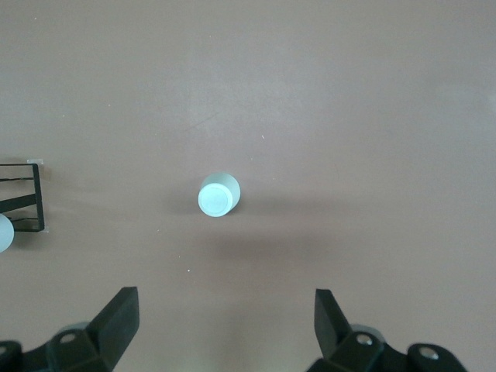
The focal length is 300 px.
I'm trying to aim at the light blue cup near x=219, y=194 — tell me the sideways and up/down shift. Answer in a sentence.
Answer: In its own frame, the gripper should go toward the light blue cup near x=219, y=194 by 3 cm left and 1 cm up.
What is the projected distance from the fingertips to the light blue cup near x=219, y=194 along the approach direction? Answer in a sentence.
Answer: The along-axis distance from the fingertips to the light blue cup near x=219, y=194 works out to 32 cm.
